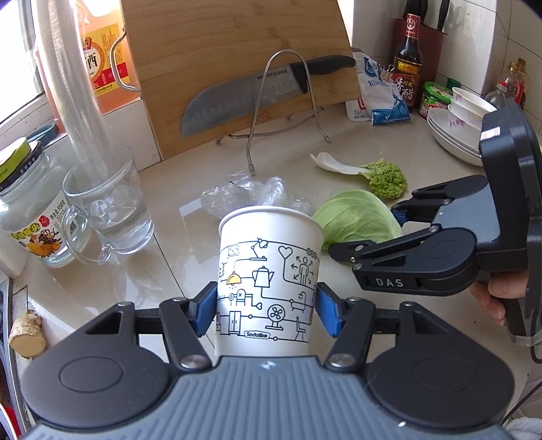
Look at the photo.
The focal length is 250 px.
- Between pixel (409, 194) and pixel (156, 118), which is at greater depth?
- Pixel (409, 194).
- How far apart are pixel (156, 118) and pixel (181, 69) in real space, point to point?
- 6.4 centimetres.
- farther from camera: pixel (181, 69) or pixel (422, 172)?
- Pixel (422, 172).
